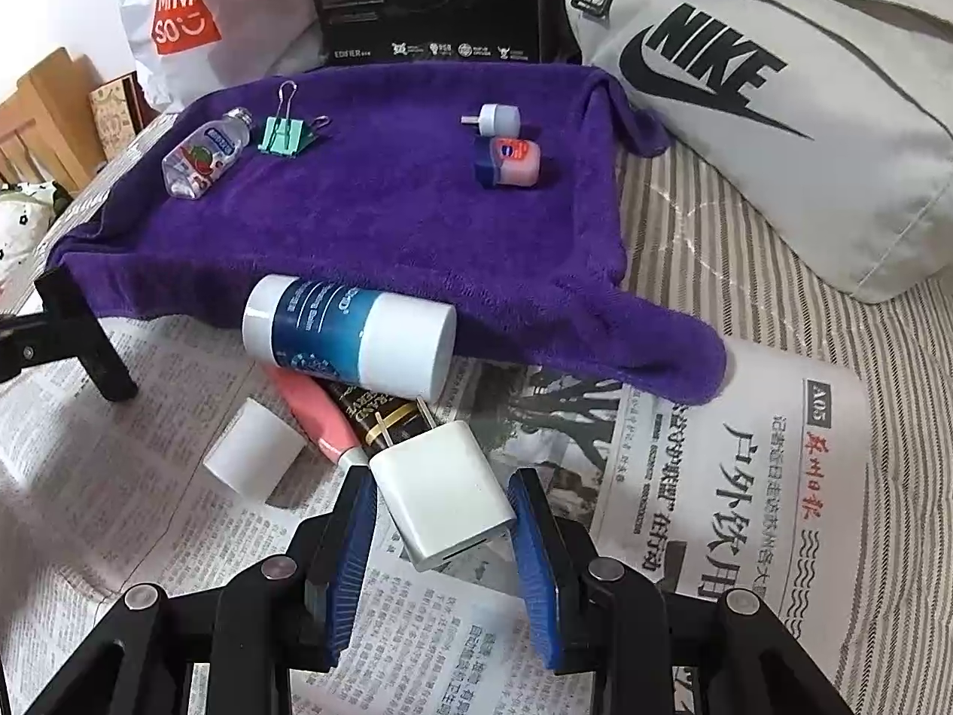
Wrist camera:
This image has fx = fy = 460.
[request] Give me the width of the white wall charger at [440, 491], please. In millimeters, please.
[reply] 26mm
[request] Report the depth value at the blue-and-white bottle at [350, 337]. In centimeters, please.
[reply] 15.2cm
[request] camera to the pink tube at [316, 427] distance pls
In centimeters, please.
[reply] 17.1cm
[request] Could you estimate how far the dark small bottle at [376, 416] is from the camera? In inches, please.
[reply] 6.7in
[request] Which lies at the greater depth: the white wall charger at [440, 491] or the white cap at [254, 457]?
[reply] the white cap
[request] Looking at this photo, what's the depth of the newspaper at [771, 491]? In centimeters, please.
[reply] 13.6cm
